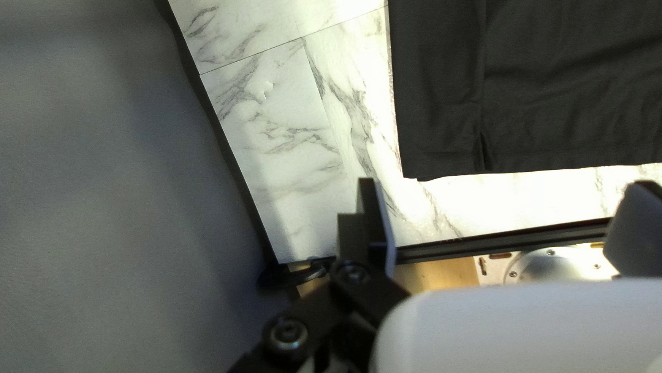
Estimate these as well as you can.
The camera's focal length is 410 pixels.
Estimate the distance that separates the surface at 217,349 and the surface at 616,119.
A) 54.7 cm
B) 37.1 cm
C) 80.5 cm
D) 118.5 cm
A)
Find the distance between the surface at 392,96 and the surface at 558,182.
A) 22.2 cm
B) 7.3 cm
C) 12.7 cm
A)
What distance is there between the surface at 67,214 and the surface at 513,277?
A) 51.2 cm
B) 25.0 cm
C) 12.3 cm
A)
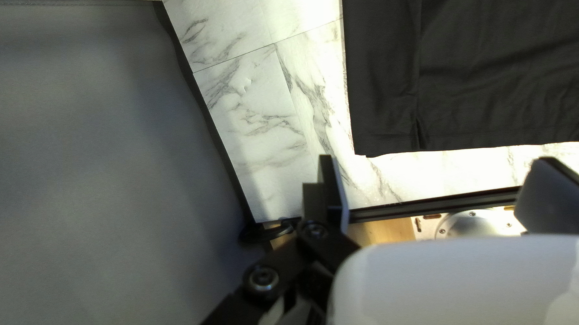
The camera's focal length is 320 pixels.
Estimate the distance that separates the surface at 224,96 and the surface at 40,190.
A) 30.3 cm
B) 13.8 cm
A)
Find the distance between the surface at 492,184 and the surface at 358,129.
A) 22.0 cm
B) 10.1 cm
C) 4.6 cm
A)
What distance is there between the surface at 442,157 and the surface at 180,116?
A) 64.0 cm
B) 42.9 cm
B)
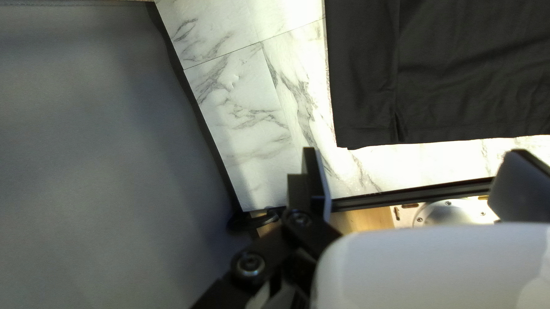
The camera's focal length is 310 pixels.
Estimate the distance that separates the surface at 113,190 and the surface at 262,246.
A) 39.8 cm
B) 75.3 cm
A)
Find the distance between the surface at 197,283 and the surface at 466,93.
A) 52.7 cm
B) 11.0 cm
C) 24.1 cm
A)
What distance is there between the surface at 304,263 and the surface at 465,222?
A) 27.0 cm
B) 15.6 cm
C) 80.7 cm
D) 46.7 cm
D)
